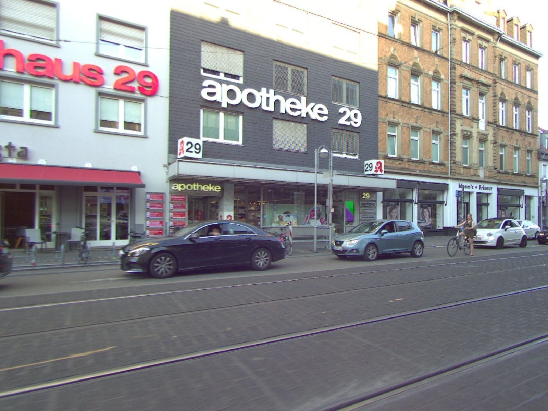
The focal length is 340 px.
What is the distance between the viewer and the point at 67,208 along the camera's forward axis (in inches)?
533

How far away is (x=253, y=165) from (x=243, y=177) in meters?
0.80

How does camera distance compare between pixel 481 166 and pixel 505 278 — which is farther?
pixel 481 166

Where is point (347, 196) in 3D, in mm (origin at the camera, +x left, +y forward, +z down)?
(-4688, 21556, -580)

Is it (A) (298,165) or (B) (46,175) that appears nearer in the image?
(B) (46,175)

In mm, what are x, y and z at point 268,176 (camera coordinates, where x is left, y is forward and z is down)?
(270, 16142, -1321)

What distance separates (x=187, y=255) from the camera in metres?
8.51

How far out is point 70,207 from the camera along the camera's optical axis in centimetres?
1358

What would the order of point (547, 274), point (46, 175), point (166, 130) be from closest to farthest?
1. point (547, 274)
2. point (46, 175)
3. point (166, 130)

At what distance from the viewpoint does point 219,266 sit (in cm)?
985

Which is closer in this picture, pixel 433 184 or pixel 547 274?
pixel 547 274

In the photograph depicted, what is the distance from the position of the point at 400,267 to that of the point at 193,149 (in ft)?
32.6

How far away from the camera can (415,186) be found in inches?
969

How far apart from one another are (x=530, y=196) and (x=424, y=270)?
3133 cm

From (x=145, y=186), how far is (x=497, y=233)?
17014 millimetres

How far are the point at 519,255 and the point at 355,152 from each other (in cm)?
1106

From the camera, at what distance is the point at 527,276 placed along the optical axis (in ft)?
25.0

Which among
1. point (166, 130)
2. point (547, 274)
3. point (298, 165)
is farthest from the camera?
point (298, 165)

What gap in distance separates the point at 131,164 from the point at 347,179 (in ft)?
35.8

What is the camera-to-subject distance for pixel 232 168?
599 inches

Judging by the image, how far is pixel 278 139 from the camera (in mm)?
18285

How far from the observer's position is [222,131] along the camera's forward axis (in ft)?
54.8

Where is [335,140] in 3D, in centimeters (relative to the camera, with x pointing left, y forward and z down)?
(-371, 2029, -375)
